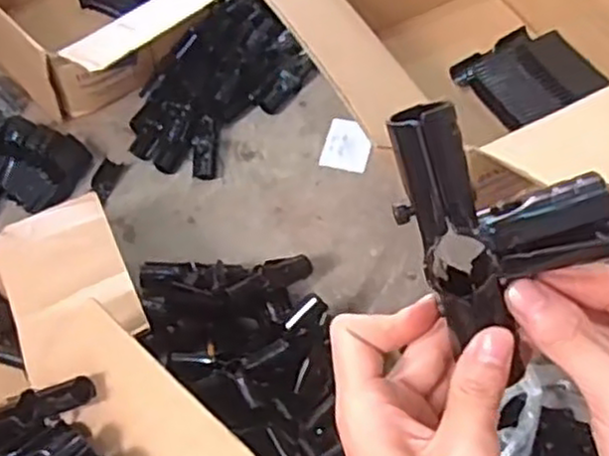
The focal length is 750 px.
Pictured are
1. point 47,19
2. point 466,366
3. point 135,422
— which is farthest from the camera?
point 47,19

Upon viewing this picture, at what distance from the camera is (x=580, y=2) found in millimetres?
962

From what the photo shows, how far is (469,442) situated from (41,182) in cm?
90.7

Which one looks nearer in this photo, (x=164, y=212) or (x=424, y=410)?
(x=424, y=410)

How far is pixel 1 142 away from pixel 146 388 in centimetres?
60.6

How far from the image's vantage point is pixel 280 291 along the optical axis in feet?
3.10

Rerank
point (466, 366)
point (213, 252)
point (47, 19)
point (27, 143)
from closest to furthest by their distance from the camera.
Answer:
point (466, 366), point (213, 252), point (27, 143), point (47, 19)

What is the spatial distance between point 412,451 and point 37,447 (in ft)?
1.59

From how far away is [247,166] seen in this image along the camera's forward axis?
3.592ft

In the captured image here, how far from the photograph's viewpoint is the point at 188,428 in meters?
0.65

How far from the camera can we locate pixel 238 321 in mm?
889

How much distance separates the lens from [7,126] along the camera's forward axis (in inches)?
44.39

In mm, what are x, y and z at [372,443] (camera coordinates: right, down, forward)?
(29, 92, 313)

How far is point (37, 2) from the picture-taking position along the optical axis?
1.30 meters

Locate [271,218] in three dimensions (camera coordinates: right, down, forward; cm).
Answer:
(-4.6, -1.3, 103.8)

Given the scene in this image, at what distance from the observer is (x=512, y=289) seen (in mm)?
329

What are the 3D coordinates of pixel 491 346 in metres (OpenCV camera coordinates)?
(0.081, 0.052, 0.325)

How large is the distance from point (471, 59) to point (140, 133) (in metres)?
0.49

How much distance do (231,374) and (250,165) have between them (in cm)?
38.4

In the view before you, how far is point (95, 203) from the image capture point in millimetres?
906

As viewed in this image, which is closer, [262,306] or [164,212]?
[262,306]

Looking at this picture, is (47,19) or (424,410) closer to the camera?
(424,410)

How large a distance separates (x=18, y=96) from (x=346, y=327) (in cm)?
100.5
